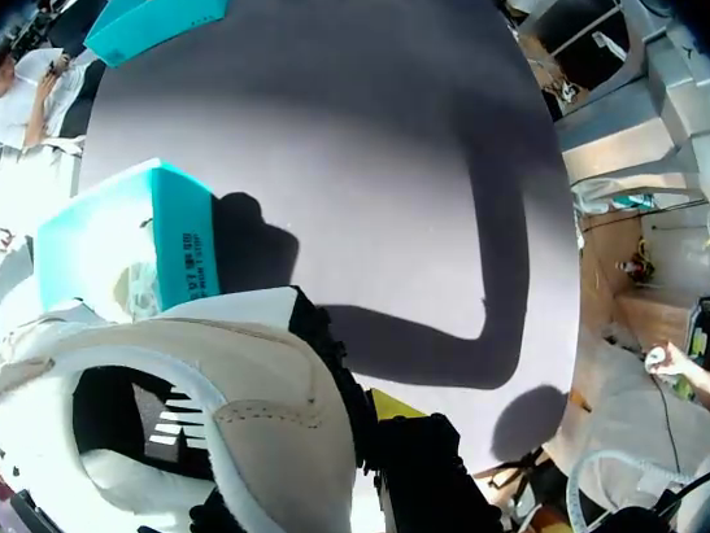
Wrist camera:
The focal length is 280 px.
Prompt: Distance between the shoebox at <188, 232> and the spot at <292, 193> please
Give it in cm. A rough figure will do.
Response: approx 15 centimetres

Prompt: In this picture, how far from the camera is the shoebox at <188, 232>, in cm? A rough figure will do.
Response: Depth: 29 centimetres.

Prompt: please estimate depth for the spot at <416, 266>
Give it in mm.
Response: It's 384 millimetres away.

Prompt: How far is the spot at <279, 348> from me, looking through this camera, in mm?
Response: 77 millimetres.

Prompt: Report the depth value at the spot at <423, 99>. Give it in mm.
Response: Its depth is about 379 millimetres.

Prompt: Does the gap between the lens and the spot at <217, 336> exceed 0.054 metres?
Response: Yes.

